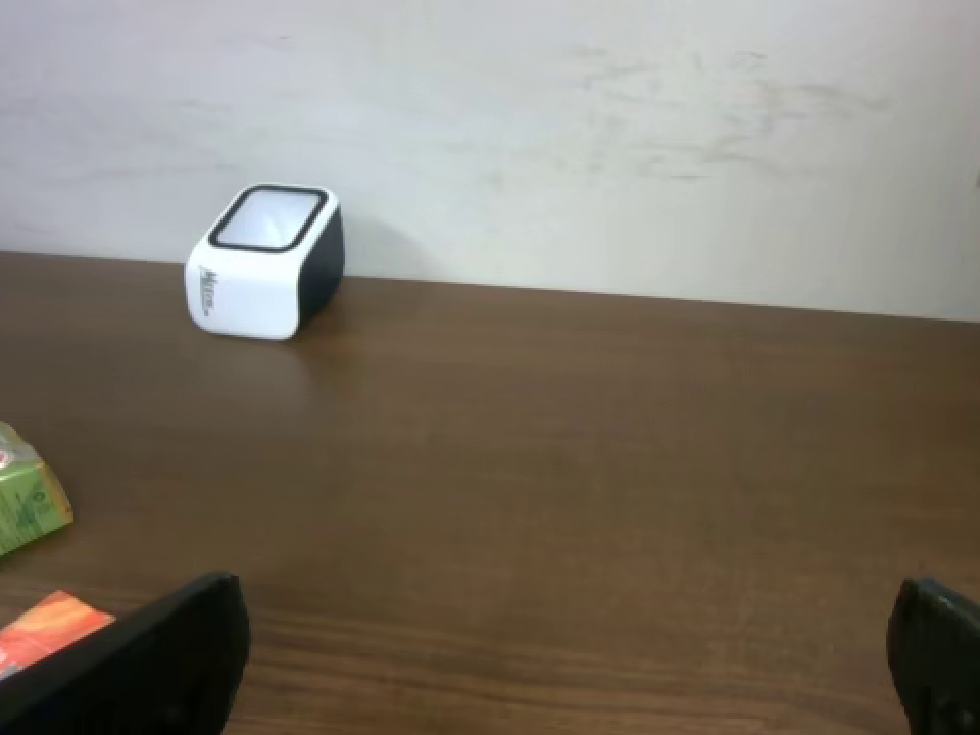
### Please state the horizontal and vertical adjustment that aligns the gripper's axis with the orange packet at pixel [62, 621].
Left: 19 cm and down: 12 cm

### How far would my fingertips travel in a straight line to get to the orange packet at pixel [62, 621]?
Around 25 cm

